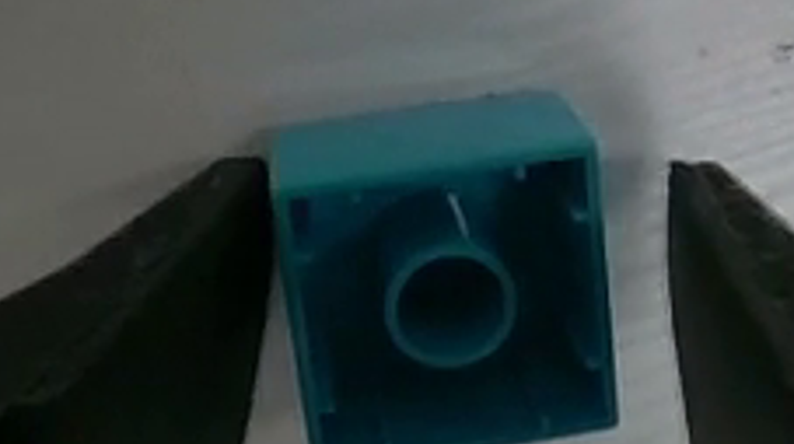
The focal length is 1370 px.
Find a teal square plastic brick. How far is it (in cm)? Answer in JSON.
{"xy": [445, 222], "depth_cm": 13.7}
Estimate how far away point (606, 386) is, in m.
0.143
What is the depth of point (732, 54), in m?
0.158
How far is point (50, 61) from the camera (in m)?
0.145
